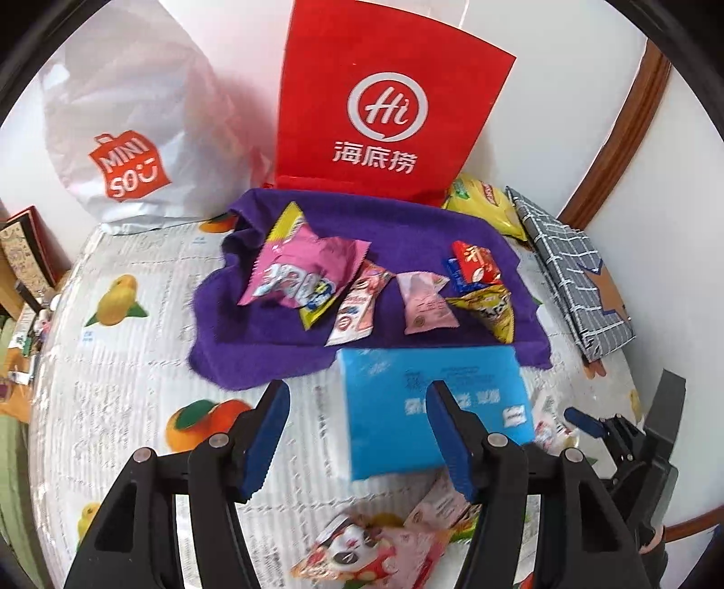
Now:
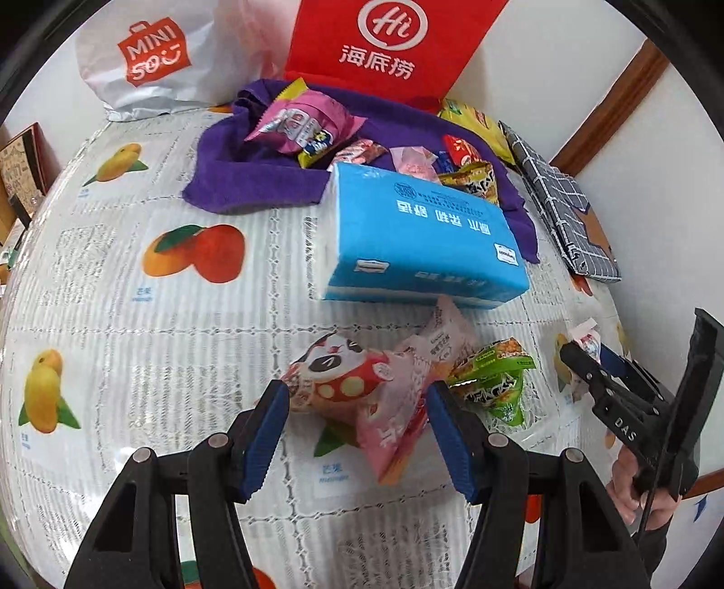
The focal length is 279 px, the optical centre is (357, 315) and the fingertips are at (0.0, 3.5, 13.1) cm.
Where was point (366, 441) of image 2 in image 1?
out of view
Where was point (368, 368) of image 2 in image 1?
[379, 564]
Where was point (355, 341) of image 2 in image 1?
[371, 521]
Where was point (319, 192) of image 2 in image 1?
[326, 364]
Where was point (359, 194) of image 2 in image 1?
[367, 396]
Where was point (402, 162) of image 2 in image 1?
[410, 295]
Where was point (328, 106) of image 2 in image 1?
[325, 254]
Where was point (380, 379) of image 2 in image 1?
[388, 573]
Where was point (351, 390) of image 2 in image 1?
[367, 577]
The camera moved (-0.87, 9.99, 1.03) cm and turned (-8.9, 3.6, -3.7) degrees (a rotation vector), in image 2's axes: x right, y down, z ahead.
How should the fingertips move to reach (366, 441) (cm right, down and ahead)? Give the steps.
In image 1: out of view, so can't triangulate
Estimated depth ≈ 12.3 cm
Right of the camera ≈ 0.4 cm
Down from the camera ≈ 6.0 cm
From the fingertips = (right, down, depth) - fingertips = (0.4, 6.0, 12.3) - (0.0, 3.5, 13.1) = (0.4, 2.5, -0.8) cm
Would the fingertips close on that exact spot? no
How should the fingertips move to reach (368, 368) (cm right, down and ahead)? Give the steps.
In image 1: (379, 564)
Lens distortion: too large to triangulate
Estimated depth ≈ 12.3 cm
Right of the camera = (x - centre x) × depth / focal length = (368 - 357) × 12.3 / 279 = 0.5 cm
Down from the camera = (y - centre y) × depth / focal length = (368 - 315) × 12.3 / 279 = 2.3 cm
From the fingertips = (right, down, depth) - fingertips = (0.5, 2.3, 12.3) - (0.0, 3.5, 13.1) = (0.5, -1.2, -0.8) cm
Would the fingertips close on that exact spot? maybe
